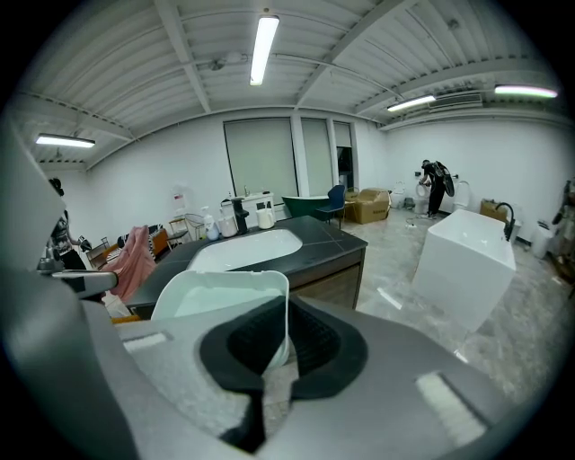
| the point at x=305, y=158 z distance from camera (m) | 3.21 |
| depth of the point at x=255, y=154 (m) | 2.86 |
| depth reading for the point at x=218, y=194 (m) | 2.72 |
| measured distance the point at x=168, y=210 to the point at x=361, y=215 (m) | 4.14 |
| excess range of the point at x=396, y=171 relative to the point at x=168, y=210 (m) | 1.12 |
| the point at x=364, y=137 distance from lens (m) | 3.36 |
